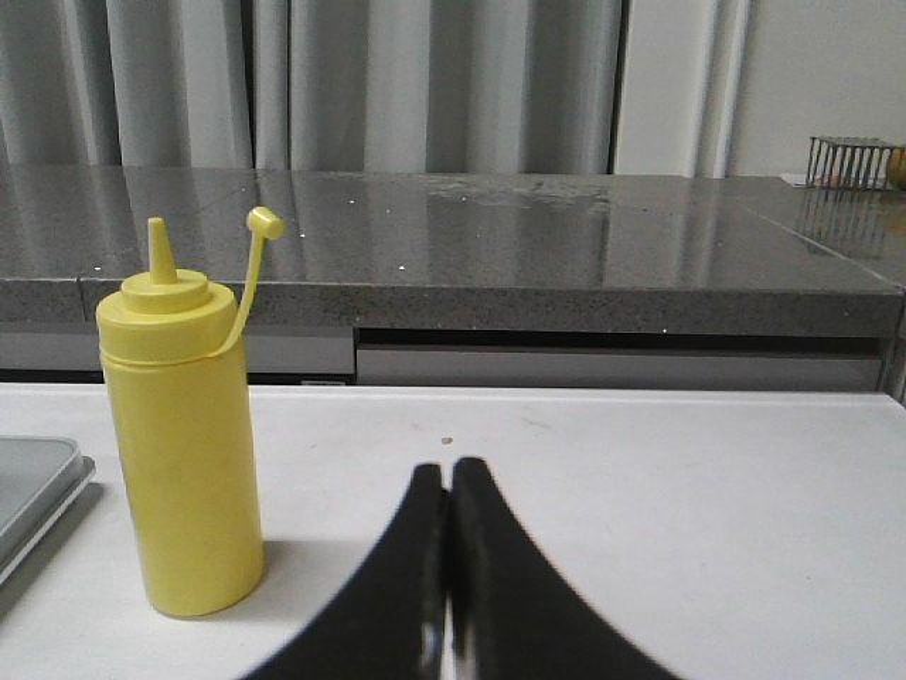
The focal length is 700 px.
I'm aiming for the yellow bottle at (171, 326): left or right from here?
left

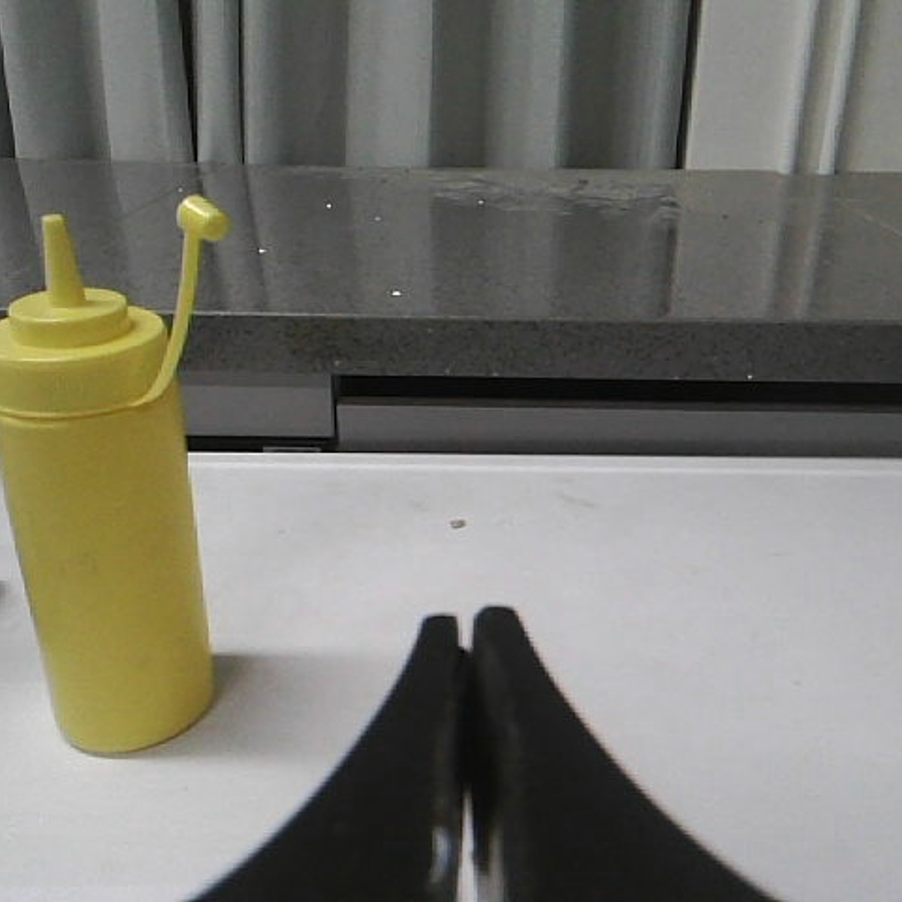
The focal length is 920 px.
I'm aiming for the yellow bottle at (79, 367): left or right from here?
left

